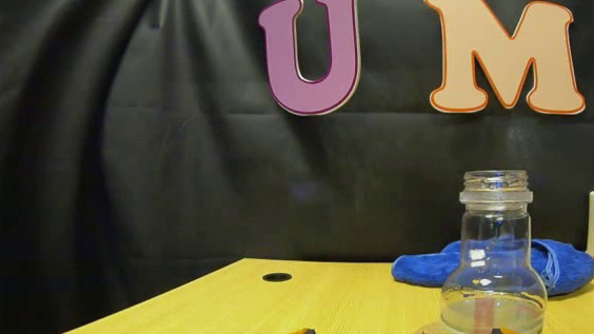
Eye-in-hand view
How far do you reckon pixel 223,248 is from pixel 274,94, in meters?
Approx. 0.376 m.
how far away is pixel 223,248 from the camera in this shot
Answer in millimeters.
Approx. 705 mm.
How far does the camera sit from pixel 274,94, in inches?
Approx. 26.5 in.
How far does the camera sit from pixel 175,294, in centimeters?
Approx. 47.7 cm.
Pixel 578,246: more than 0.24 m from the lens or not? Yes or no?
Yes.
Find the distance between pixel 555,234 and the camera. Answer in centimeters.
Approx. 48.7 cm.
